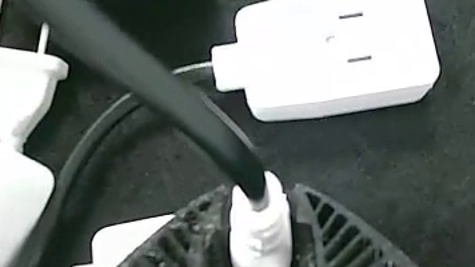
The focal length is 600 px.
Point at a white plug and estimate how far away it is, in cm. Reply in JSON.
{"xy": [348, 48], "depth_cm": 15.1}
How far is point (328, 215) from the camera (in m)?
0.125
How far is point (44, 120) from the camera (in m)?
0.161
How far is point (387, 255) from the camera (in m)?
0.108
